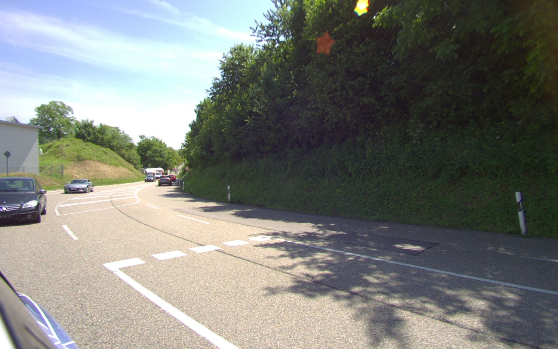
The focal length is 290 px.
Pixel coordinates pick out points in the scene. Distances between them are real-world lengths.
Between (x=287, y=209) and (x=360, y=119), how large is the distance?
6.25 meters

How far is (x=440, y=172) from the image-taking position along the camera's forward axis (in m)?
9.88

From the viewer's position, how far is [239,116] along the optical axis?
75.1ft

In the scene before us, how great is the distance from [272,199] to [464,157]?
8826 millimetres

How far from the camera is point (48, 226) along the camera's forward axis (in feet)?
26.4

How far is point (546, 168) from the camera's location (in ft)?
28.4

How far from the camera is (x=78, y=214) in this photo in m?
10.7

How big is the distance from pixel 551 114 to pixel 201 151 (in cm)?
2760

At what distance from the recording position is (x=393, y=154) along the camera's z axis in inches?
473

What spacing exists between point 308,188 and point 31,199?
11195 mm

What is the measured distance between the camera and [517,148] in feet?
29.8

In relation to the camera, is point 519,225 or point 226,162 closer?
point 519,225

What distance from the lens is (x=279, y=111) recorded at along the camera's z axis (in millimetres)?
17162

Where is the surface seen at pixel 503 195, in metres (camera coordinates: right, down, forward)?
(6.85, 0.62, 8.68)

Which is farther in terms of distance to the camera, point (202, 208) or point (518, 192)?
point (202, 208)

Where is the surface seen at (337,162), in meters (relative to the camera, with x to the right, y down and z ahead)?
(3.00, -0.50, 13.87)

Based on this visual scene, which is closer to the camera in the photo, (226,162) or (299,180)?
(299,180)

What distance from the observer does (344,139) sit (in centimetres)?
1458

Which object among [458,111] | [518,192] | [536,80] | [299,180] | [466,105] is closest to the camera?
[518,192]

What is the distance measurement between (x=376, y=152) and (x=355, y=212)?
332 centimetres

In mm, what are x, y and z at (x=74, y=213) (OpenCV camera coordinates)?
(-7459, 1458, 10794)

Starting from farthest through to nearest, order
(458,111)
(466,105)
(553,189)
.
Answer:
(458,111) > (466,105) > (553,189)

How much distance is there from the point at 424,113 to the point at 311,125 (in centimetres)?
639
